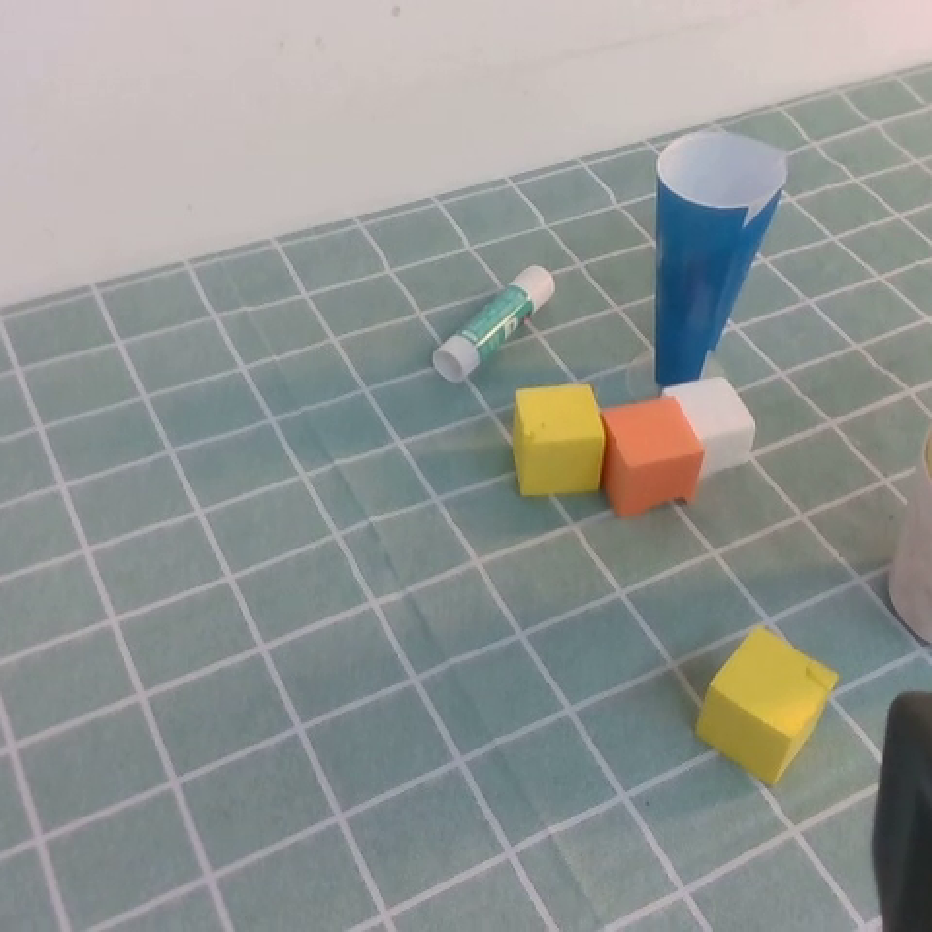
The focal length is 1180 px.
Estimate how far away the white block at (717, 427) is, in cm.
54.0
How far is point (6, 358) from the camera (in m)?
0.579
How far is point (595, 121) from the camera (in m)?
0.719
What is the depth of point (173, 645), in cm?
47.3
